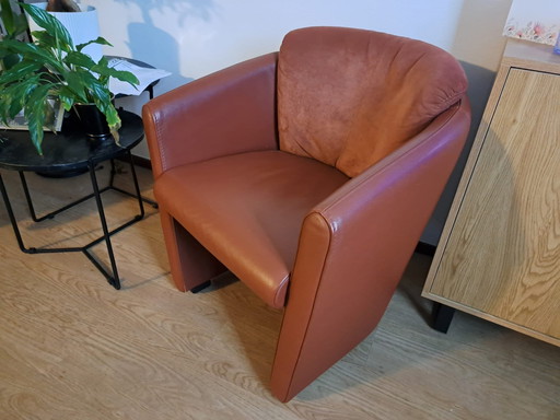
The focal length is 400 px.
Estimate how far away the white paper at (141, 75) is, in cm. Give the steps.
Endpoints: (108, 61), (171, 74)
True span: about 22.6 cm
Span in the image = sqrt((171 - 108)^2 + (74 - 61)^2) = 64 px
Distance from the camera = focal length * true span / span in the image = 400 * 22.6 / 64 = 141.2 cm
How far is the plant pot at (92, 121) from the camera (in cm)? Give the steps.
Endpoints: (85, 104), (99, 138)
True span: about 10.9 cm
Span in the image = sqrt((99 - 85)^2 + (138 - 104)^2) = 37 px
Distance from the camera = focal length * true span / span in the image = 400 * 10.9 / 37 = 117.8 cm
